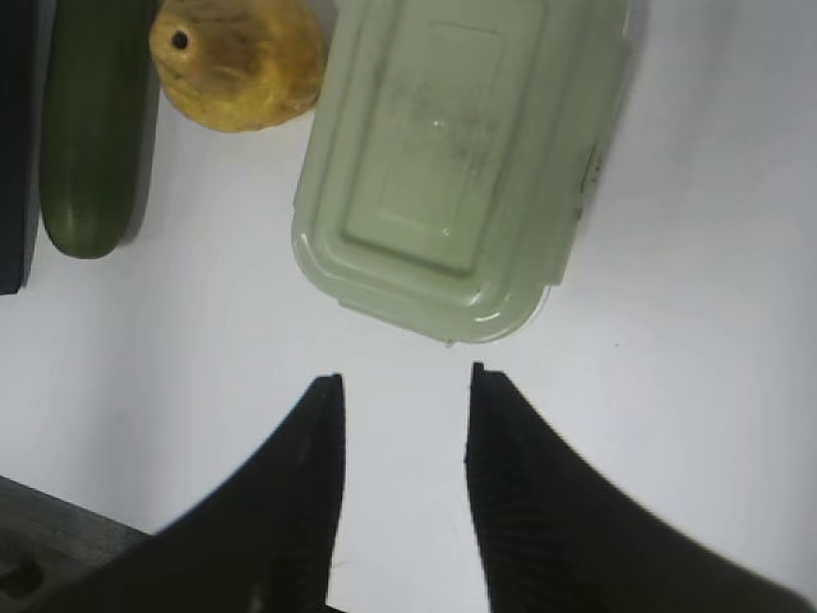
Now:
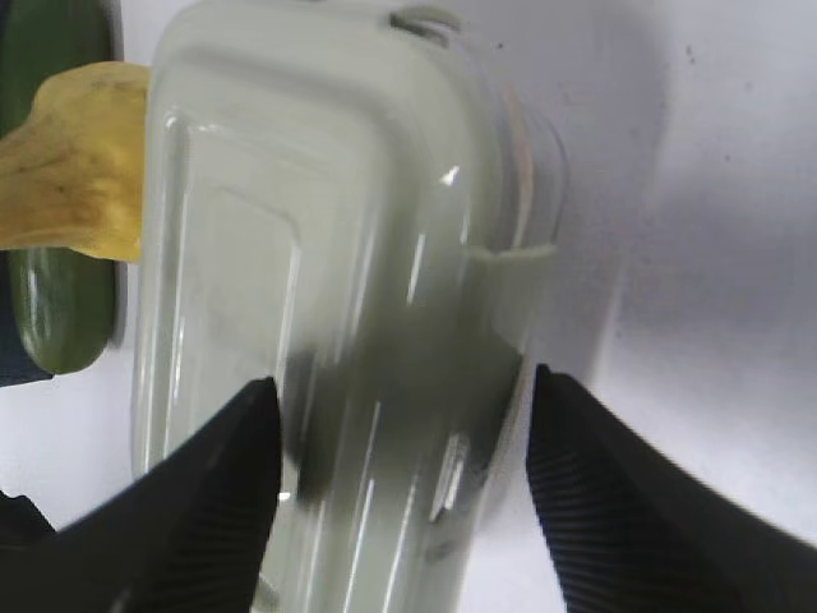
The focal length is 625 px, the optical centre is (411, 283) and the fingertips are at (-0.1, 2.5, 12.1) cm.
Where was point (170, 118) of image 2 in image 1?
out of view
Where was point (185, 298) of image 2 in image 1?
[388, 98]
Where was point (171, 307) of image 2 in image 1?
[374, 106]
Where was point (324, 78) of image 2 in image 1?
out of view
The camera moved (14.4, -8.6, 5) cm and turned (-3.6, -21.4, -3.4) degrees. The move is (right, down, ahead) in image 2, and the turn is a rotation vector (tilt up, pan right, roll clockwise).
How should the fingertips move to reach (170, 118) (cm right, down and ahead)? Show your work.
Same point in image 1: out of view, so can't triangulate
Depth by eye ≈ 13.8 cm
Right of the camera = (x - centre x) * depth / focal length = (170 - 411) * 13.8 / 625 = -5.3 cm
Down from the camera = (y - centre y) * depth / focal length = (118 - 283) * 13.8 / 625 = -3.6 cm
Offset = (right, down, depth) - fingertips = (-5.3, -3.6, 13.8) - (-0.1, 2.5, 12.1) = (-5.2, -6.1, 1.7) cm
If I closed now, would that point be between the fingertips? no
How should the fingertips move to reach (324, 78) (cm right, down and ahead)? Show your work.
Same point in image 1: out of view, so can't triangulate
Depth by eye ≈ 10.7 cm
Right of the camera = (x - centre x) * depth / focal length = (324 - 411) * 10.7 / 625 = -1.5 cm
Down from the camera = (y - centre y) * depth / focal length = (78 - 283) * 10.7 / 625 = -3.5 cm
Offset = (right, down, depth) - fingertips = (-1.5, -3.5, 10.7) - (-0.1, 2.5, 12.1) = (-1.4, -6.0, -1.4) cm
If I closed now, would that point be between the fingertips? no
